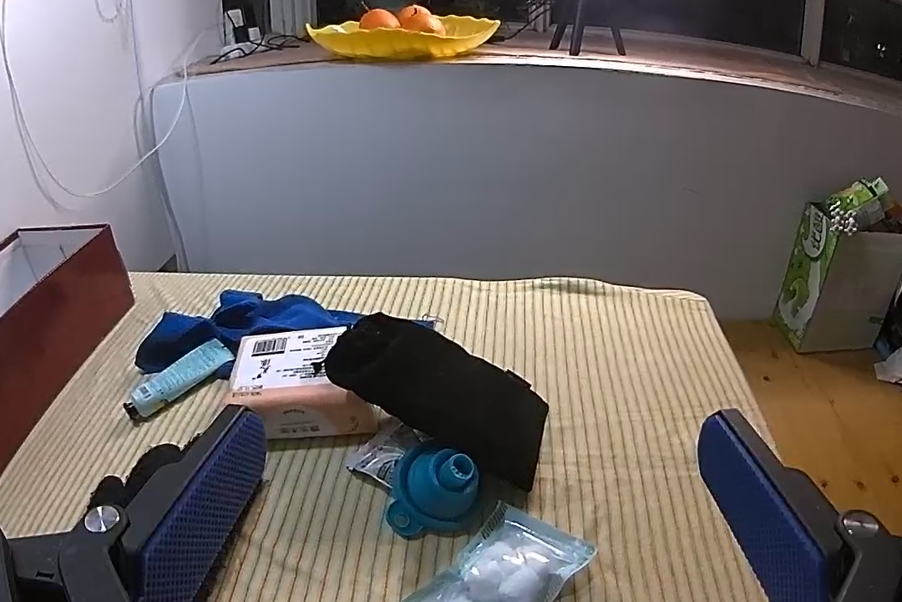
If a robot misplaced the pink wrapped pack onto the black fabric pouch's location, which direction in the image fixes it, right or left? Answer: left
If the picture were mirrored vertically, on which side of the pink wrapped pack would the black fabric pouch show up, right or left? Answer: right
